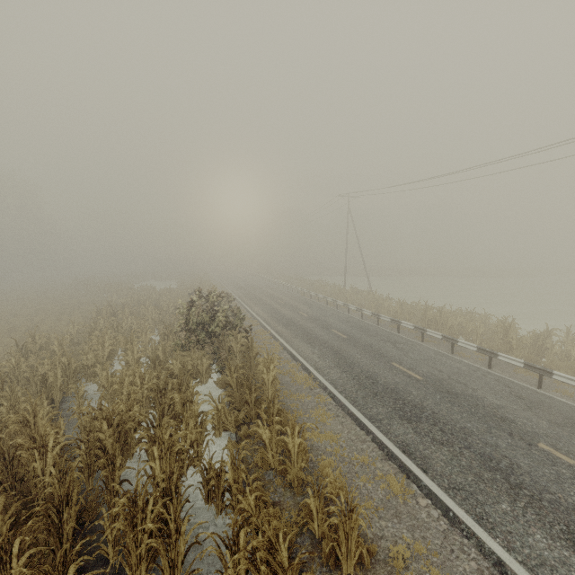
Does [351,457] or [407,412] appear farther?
[407,412]

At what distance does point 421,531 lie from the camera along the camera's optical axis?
5.57 m

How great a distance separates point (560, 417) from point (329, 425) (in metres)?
7.15

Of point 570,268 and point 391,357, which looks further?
point 570,268

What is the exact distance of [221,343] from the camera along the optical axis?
517 inches

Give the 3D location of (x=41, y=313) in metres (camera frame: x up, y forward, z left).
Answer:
(-2.13, 23.92, 20.45)

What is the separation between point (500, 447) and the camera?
7.50 m

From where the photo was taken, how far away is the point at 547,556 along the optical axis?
4.91 m

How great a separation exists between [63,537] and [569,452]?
11123 millimetres

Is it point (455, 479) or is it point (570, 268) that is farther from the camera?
point (570, 268)

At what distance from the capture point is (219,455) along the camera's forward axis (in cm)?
818

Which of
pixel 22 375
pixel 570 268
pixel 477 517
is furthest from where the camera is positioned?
pixel 570 268

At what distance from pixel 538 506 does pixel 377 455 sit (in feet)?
10.6

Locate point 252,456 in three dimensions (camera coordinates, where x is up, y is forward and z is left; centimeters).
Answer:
(-456, 774, 93)

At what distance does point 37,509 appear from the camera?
4.34m

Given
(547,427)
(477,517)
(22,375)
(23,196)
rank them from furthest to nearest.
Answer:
(23,196)
(22,375)
(547,427)
(477,517)

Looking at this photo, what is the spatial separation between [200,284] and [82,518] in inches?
1089

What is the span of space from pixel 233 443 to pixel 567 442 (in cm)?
906
